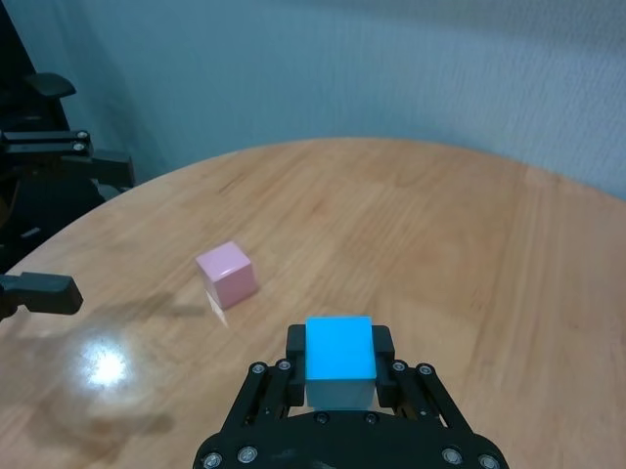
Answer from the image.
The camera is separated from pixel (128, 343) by 0.26 metres.
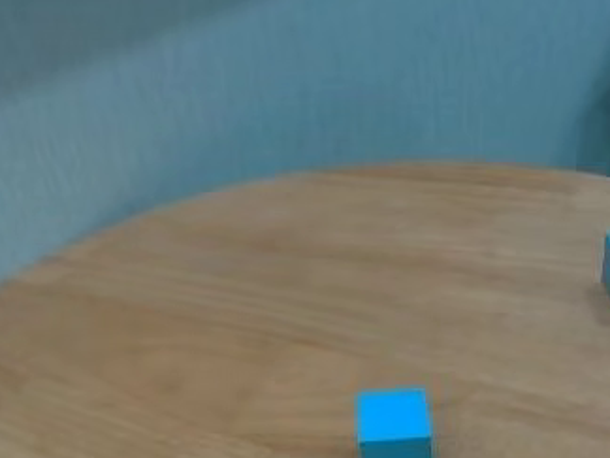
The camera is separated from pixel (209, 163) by 0.65 metres.
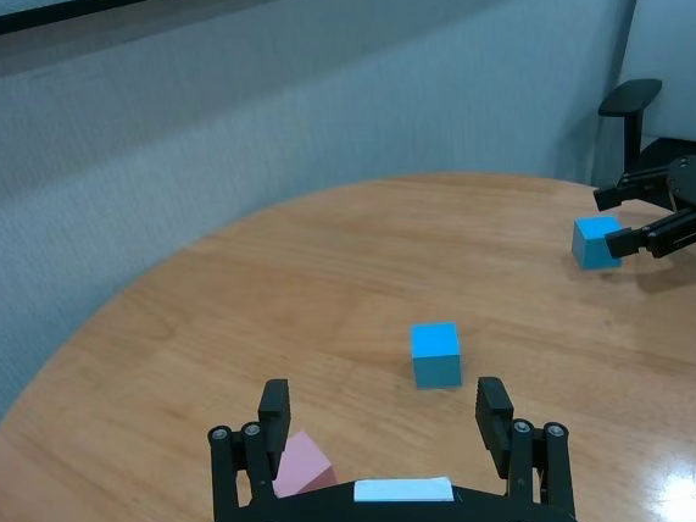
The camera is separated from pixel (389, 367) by 0.34 metres.
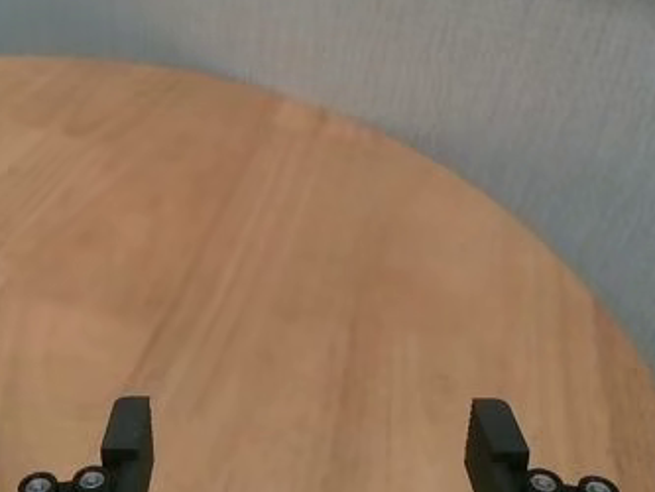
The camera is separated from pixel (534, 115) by 0.47 metres.
